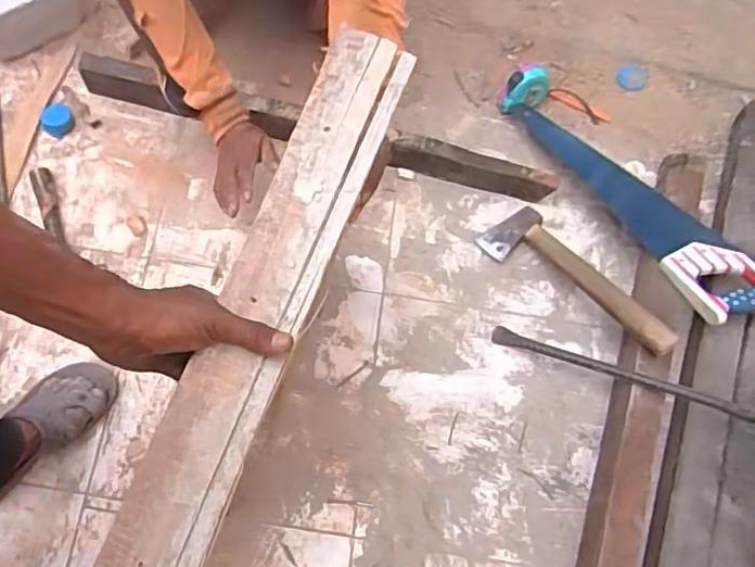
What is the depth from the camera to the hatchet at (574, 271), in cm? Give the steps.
Edges: (488, 228), (677, 340)
Real span across the line of sight ≈ 35.2 cm
Apparent span = √((677 - 488)² + (340 - 228)²) = 220 px
Focal length ≈ 610 px
Depth = focal length × real span / apparent span = 610 × 35.2 / 220 = 97.6 cm
